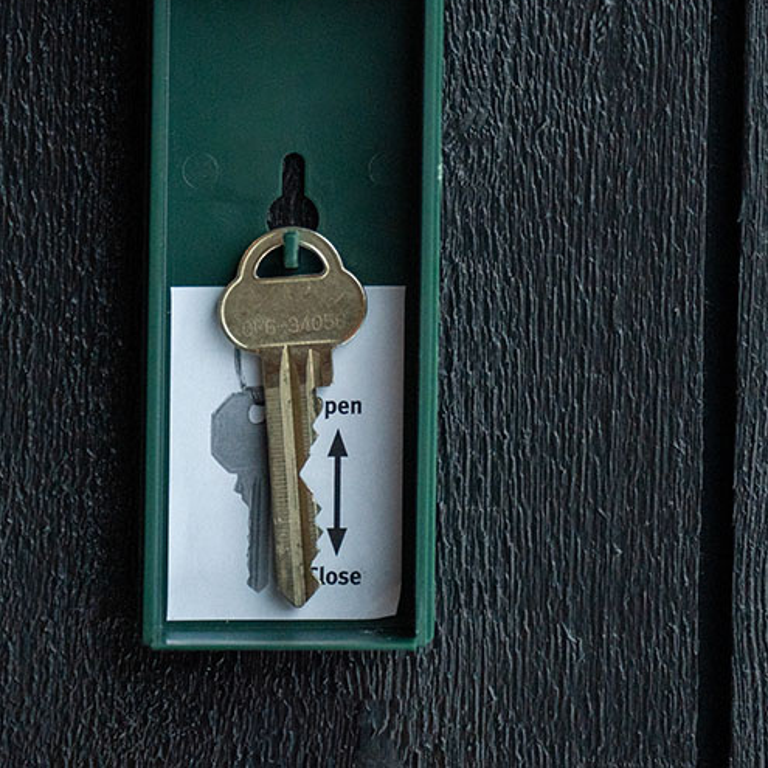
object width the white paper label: 36 mm.
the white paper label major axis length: 54 mm.
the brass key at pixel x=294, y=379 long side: 59 mm.
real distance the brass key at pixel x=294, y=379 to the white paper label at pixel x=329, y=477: 17 mm.
